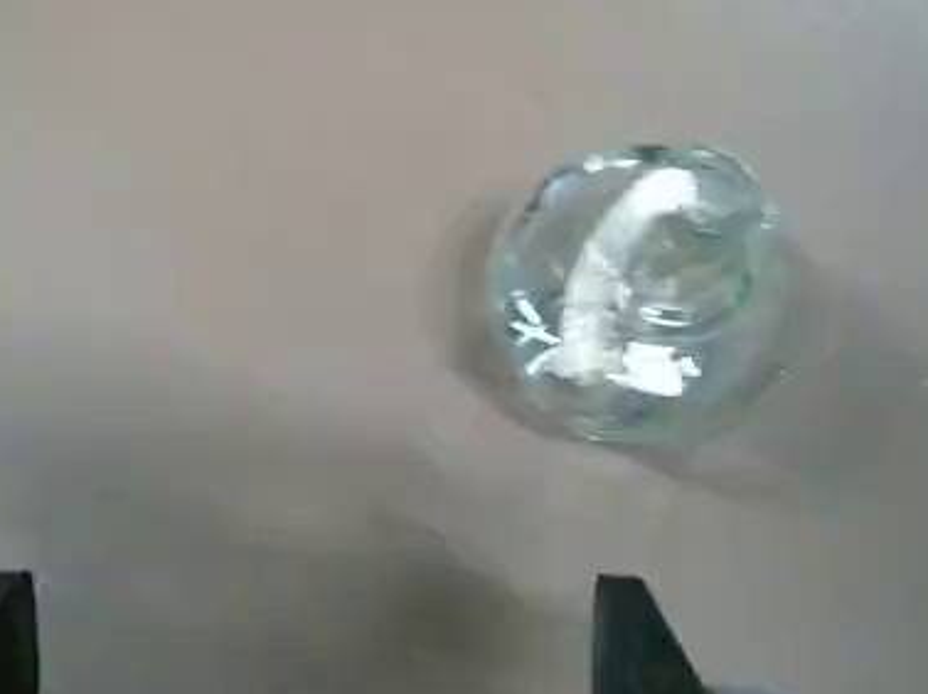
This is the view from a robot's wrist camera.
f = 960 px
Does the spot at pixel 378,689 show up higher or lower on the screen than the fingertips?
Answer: Lower.
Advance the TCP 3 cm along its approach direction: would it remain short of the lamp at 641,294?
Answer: Yes.
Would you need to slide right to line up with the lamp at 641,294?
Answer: Yes.
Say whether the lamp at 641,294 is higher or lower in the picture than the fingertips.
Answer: Higher.
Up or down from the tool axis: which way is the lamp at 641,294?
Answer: Up.
